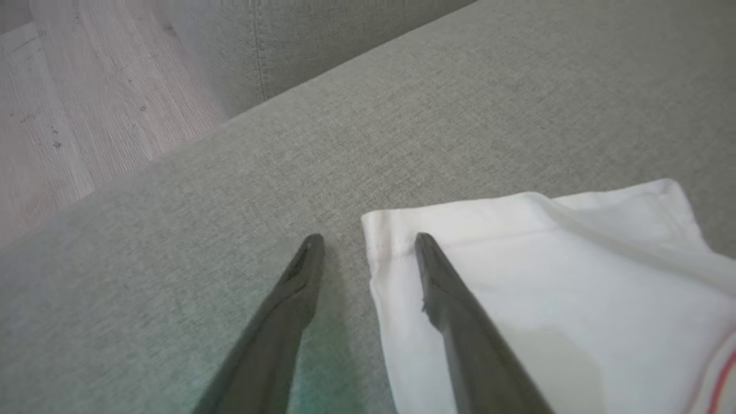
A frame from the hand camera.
Where along the depth axis is the surface at [444, 100], counting from the camera, in cm? No need to be exact. Return JSON.
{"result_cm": 14}
Please compute the straight-line distance between the surface at [524, 170] and the surface at [444, 100]. Give it in cm. No need to be exact. Return JSON.
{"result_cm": 5}
Depth reading at the surface at [493, 148], in cm? No need to be exact. Return JSON.
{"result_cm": 13}
